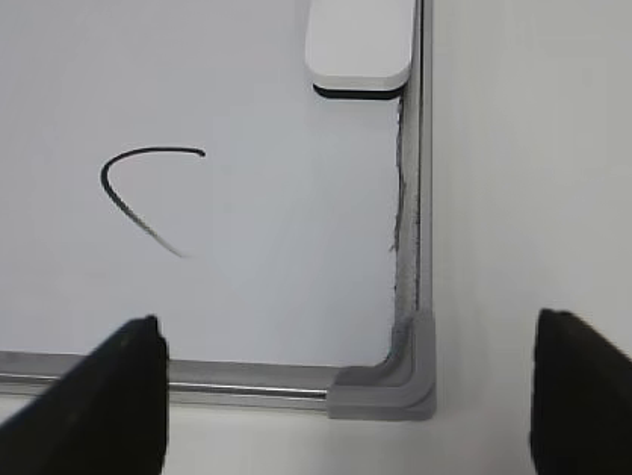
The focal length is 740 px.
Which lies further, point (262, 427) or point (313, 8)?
point (313, 8)

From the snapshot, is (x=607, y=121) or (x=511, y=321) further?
(x=607, y=121)

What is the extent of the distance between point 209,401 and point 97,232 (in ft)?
0.371

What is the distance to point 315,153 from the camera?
0.401 metres

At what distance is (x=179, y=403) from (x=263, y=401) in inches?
1.50

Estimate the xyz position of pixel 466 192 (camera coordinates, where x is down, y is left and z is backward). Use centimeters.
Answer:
(-2.4, -8.0, -39.0)

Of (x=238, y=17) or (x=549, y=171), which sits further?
(x=238, y=17)

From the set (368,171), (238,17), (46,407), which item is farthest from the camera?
(238,17)

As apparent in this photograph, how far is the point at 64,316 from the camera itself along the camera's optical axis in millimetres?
363

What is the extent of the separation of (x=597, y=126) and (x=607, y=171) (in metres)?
0.032

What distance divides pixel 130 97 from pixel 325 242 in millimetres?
160

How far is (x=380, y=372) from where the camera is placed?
32.8 cm

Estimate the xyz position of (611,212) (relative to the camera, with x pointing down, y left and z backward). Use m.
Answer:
(-0.013, -0.152, -0.376)

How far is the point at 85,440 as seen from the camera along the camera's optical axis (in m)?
0.089

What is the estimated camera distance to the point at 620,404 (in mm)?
88

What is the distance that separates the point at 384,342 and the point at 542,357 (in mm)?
226

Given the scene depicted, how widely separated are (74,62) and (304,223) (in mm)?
192

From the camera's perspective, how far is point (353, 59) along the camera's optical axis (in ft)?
1.373

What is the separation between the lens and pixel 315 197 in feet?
1.260

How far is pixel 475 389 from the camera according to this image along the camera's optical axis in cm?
33.1

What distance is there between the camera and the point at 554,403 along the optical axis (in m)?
0.107

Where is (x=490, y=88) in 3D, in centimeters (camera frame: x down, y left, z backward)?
(-8.8, -10.3, -42.9)

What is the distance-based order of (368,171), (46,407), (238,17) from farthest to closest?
(238,17) → (368,171) → (46,407)
